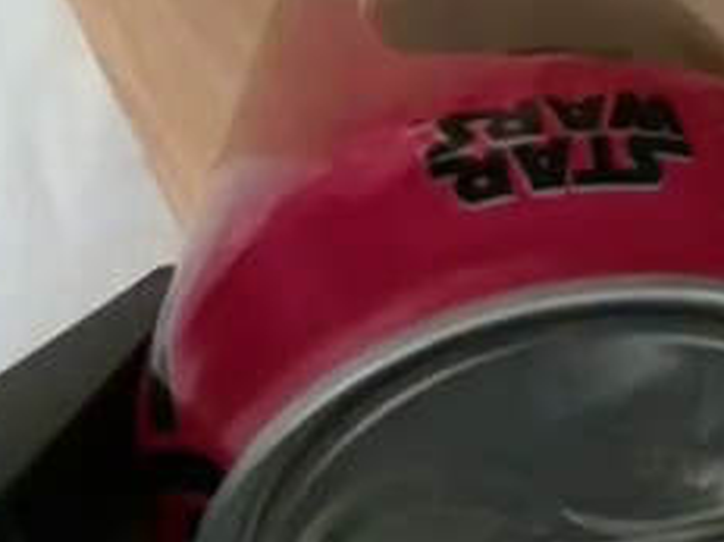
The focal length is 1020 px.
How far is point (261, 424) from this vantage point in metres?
0.065

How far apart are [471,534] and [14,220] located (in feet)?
0.682

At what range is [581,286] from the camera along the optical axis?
0.061 m

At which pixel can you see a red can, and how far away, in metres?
(524, 189), 0.065 metres

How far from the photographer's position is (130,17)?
0.614 feet

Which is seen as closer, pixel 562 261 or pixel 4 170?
pixel 562 261

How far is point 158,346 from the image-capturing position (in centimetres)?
7.9

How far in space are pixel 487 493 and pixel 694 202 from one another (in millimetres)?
24

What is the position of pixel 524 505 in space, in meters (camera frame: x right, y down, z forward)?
(0.011, 0.016, 0.070)

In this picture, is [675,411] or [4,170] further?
[4,170]

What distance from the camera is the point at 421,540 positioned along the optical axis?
7.1 cm

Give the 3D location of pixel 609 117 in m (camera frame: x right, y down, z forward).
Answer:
(0.017, -0.010, 0.068)

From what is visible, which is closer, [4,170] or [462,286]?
[462,286]

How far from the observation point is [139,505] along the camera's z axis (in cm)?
8.2

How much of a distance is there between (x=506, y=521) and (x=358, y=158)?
27 mm

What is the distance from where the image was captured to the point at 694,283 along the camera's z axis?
0.201 feet

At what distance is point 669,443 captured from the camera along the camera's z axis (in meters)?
0.067
